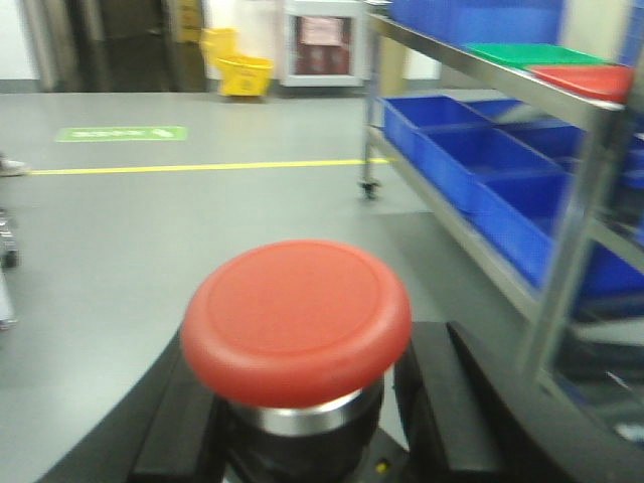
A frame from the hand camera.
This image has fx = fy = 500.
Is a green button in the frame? No
Locate a green tray and estimate the distance from the camera (metres). [523, 52], 1.51 metres
How far is the red button at pixel [297, 315] from where the picture was taken? Approximately 0.09 metres
Pixel [163, 244] vs the red tray, which is nearer the lens? The red tray
